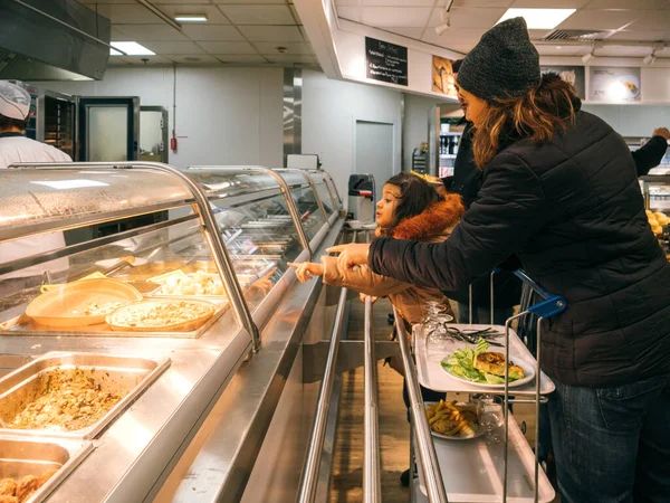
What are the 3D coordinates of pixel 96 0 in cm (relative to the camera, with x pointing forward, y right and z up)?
(563, -222, 234)

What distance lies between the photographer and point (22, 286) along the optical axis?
221 centimetres

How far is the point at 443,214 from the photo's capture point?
8.91 feet

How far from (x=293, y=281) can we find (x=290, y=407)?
2.71ft

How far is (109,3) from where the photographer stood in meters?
5.83

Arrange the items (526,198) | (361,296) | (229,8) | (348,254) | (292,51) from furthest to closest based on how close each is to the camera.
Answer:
(292,51), (229,8), (361,296), (348,254), (526,198)

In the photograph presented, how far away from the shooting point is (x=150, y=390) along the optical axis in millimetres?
1410

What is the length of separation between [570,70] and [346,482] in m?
7.89

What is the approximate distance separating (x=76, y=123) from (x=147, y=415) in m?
6.17

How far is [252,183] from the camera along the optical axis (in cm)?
289

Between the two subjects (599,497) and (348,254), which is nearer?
(599,497)

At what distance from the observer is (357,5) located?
6402 millimetres

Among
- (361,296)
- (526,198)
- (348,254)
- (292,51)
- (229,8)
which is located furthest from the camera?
(292,51)

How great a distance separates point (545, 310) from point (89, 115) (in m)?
7.13

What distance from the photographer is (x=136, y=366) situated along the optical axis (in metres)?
1.59

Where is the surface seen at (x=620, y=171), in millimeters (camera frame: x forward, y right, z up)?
(1509, 713, 200)

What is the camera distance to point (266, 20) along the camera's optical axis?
6.62 m

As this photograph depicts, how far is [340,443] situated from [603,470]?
80.3 inches

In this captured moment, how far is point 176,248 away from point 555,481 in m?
2.14

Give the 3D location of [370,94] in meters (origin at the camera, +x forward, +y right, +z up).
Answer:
(10.35, 0.60, 2.69)

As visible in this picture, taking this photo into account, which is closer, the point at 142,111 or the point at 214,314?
the point at 214,314

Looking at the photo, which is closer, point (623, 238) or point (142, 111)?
point (623, 238)

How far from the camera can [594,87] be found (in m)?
9.09
